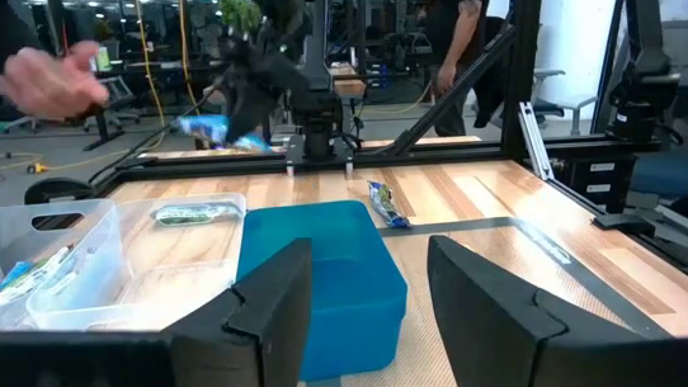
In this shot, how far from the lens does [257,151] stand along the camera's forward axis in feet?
2.77

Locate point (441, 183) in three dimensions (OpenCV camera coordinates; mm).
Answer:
(160, -17, 685)

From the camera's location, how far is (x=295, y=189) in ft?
2.24

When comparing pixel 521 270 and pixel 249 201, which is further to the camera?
pixel 249 201

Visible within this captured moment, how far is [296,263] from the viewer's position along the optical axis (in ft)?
0.29

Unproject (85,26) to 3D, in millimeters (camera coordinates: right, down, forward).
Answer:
(-2407, -1560, 3710)

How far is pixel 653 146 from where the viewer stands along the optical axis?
799mm

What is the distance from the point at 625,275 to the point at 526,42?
454mm

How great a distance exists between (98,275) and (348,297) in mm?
241

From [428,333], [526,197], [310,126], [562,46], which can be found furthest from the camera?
[562,46]

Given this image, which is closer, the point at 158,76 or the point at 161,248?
the point at 161,248

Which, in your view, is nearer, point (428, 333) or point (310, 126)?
point (428, 333)

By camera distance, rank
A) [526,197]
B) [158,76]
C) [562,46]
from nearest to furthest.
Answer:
1. [526,197]
2. [562,46]
3. [158,76]

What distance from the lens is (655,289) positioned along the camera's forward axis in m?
0.40

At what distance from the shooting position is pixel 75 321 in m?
0.31

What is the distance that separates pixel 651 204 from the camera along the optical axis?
2.01 meters

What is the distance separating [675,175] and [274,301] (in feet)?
6.98

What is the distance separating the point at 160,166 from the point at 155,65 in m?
3.55

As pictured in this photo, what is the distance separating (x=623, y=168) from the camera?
805mm

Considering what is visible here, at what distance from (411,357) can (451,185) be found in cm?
38.7

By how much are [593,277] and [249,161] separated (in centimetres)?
60.4

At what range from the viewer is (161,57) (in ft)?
12.55

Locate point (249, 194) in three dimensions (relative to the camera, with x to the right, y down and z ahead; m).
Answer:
(-0.154, 0.002, 0.666)
